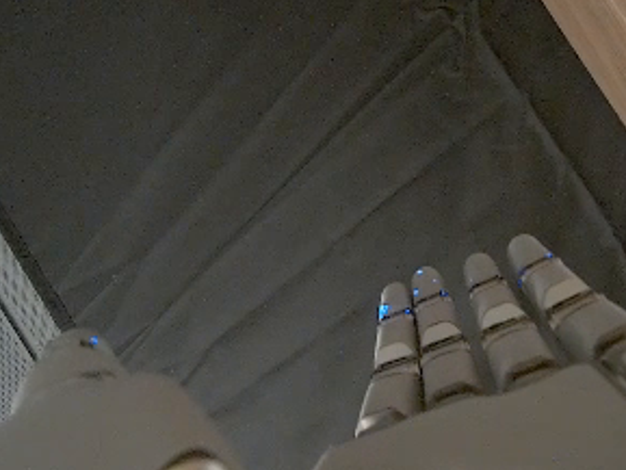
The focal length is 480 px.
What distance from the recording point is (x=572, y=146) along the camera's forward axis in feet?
1.757

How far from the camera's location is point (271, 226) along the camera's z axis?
0.717 metres

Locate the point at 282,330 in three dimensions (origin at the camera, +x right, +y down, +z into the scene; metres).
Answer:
(-0.041, 0.133, 0.725)

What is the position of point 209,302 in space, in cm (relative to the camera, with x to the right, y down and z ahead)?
(-15.5, 9.9, 77.4)

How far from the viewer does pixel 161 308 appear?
812 millimetres

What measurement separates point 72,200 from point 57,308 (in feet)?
0.595

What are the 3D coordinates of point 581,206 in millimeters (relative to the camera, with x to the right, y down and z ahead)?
(320, -31, 536)

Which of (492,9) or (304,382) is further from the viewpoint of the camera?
(304,382)

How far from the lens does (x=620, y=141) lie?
0.513 meters

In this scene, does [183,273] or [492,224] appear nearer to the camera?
[492,224]

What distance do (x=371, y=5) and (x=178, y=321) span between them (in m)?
0.517

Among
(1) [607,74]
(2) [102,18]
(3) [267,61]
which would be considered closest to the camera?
(1) [607,74]

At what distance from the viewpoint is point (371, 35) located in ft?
2.075

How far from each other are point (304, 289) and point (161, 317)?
10.17 inches

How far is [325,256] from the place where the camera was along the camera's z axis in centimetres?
68.6

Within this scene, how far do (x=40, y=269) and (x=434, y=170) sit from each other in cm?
70.2

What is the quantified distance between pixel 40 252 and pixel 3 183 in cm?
12.5

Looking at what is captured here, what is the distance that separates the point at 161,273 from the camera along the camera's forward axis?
805 mm

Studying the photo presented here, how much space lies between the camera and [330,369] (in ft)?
2.289

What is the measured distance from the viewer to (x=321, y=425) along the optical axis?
710 millimetres

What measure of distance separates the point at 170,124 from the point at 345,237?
312mm

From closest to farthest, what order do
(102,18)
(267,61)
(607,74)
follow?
1. (607,74)
2. (267,61)
3. (102,18)

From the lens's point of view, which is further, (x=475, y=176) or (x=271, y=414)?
(x=271, y=414)
